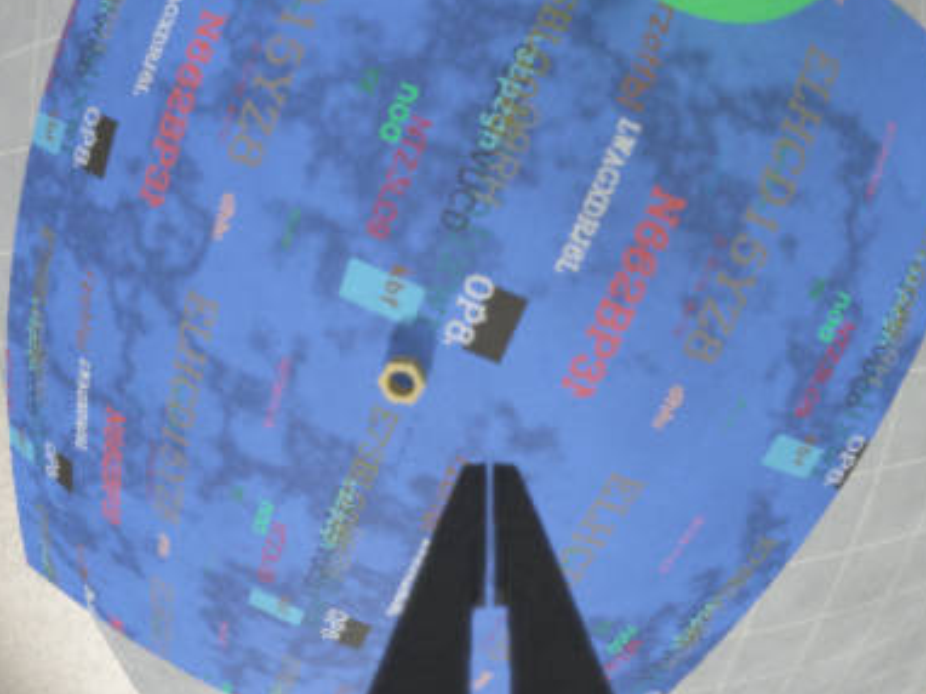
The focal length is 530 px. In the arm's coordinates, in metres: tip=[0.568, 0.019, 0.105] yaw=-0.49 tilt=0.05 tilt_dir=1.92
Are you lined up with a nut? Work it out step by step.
Nut: pixel (396, 389)
Where the gripper would land: (497, 373)
Gap right in the picture ≈ -0.032 m
Gap up in the picture ≈ -0.004 m
Picture right, in the arm's axes = (cos(yaw), sin(yaw)) = (cos(-0.49), sin(-0.49)) = (0.882, -0.471)
Picture up, in the arm's axes = (-sin(yaw), cos(yaw)) = (0.471, 0.882)
Move = gap right * picture right + gap up * picture up = -0.032 * (0.882, -0.471) + (-0.004) * (0.471, 0.882) = (-0.030, 0.012) m
New position = tip + move = (0.568, 0.019) + (-0.030, 0.012) = (0.538, 0.031) m
Distance to move = sqrt((-0.030)^2 + 0.012^2) = 0.032 m
Lined up (within 0.02 m)? 0.032 >= 0.02, so no
